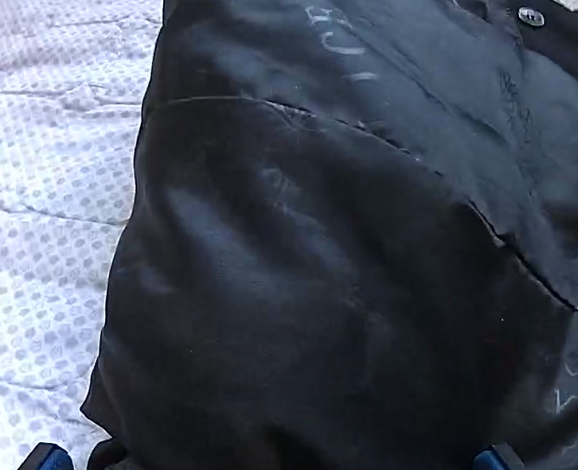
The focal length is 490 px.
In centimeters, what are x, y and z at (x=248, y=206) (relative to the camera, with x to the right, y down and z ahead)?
(-0.8, -0.6, 9.5)

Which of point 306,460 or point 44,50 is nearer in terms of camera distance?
point 306,460

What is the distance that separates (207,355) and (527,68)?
14.1 centimetres

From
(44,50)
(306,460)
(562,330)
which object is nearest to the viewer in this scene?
(306,460)

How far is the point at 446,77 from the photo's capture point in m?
0.117

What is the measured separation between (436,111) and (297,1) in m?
0.044

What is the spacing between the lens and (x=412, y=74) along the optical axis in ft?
0.366

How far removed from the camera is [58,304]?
14.8 centimetres

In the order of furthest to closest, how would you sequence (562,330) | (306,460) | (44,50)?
(44,50) → (562,330) → (306,460)

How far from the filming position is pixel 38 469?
0.086 meters

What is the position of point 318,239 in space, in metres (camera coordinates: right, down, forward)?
(0.006, 0.001, 0.092)

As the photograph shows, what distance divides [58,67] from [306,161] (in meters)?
0.213

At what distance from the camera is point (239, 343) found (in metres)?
0.086

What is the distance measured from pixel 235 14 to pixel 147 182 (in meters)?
0.047

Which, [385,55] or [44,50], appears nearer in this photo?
[385,55]

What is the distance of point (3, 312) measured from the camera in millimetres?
145

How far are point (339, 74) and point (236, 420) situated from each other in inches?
2.94

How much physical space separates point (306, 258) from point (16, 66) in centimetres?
25.0

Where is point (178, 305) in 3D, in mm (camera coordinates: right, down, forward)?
(-21, 13, 90)

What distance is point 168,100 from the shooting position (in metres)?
0.110

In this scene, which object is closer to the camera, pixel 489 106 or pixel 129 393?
pixel 129 393

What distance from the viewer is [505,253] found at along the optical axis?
96mm

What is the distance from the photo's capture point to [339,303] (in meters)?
0.089
